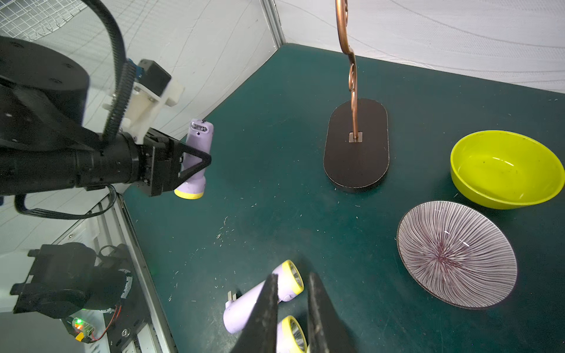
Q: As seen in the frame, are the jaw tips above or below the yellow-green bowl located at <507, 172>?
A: below
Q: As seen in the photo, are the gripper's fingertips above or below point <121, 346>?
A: above
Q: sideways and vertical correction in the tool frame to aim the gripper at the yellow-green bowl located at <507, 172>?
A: right by 33.5 cm, down by 5.0 cm
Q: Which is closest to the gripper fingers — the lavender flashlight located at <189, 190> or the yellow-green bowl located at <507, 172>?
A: the lavender flashlight
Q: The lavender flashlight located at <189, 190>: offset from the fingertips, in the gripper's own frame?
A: left by 15.4 cm, down by 6.9 cm, forward by 19.3 cm
